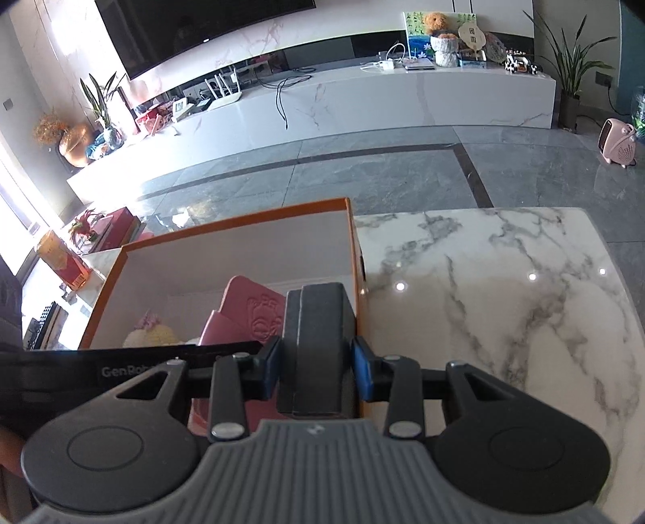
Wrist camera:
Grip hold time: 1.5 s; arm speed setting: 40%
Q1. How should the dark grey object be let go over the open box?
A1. Lower it gently before opening the jaws

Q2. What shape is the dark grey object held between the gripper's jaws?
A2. A rectangular block

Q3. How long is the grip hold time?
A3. The grip hold time is 1.5 s.

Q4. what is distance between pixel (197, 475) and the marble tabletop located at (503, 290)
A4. 35.0 cm

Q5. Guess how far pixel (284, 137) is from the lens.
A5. 151.5 cm

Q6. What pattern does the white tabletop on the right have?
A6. Grey marble veining

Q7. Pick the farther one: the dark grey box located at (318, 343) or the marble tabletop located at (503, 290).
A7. the marble tabletop

